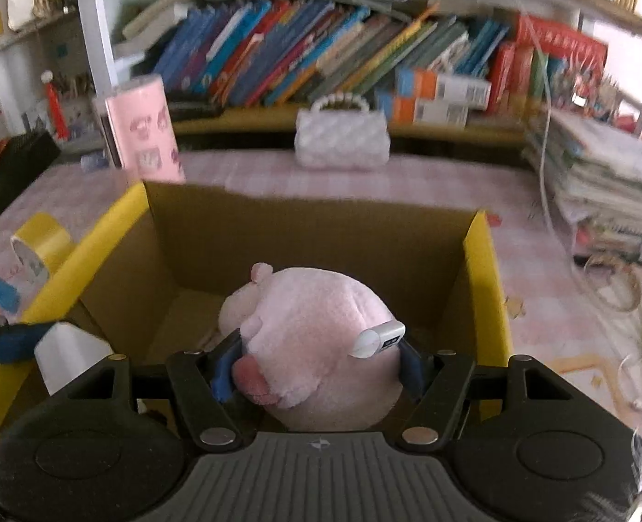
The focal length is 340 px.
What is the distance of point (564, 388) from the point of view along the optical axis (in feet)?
0.21

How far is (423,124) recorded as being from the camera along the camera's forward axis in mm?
485

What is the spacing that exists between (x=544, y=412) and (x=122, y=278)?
0.817 feet

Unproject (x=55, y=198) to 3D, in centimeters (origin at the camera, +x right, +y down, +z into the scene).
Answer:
(-44.0, -10.2, 44.0)

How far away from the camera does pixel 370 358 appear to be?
10.6 centimetres

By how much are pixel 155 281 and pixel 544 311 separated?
0.35m

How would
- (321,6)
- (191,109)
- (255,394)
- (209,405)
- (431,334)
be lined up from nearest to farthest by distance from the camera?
(209,405), (255,394), (431,334), (321,6), (191,109)

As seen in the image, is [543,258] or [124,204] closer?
[124,204]

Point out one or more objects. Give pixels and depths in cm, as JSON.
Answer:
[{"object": "pink plush pig", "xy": [312, 345], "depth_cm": 10.6}]

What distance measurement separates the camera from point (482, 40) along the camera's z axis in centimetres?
42.8

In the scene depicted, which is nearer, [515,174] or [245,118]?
[515,174]

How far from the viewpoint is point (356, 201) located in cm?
20.3

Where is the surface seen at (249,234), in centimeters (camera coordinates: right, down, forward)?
(-5.0, -1.8, 23.5)

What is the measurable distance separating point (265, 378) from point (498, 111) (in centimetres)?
57.9

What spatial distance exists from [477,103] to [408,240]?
380 millimetres

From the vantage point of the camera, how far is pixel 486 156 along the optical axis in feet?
1.65

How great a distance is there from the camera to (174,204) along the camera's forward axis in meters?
0.23

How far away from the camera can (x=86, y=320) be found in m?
0.18
